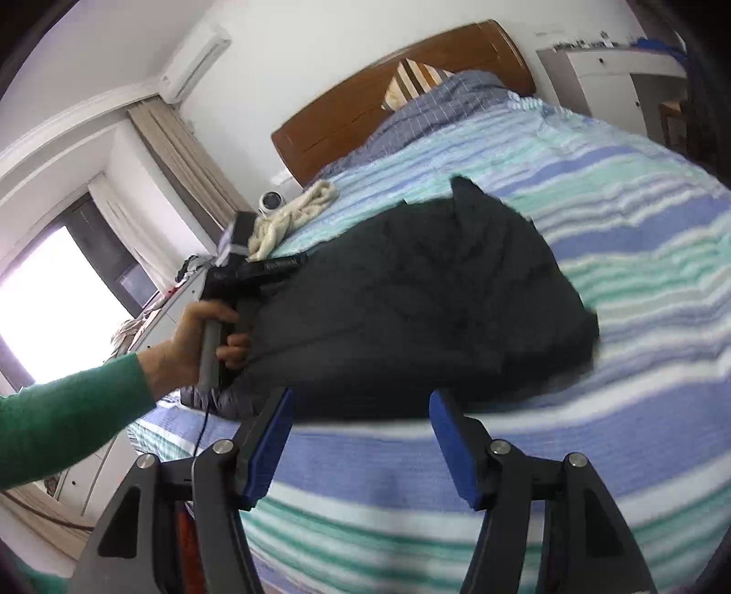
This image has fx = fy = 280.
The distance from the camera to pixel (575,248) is 7.7in.
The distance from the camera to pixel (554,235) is 8.9in.
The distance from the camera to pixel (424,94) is 45.4in.
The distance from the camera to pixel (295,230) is 37.5in.
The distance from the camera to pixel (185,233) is 80.3in.
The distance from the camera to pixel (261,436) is 3.2in.
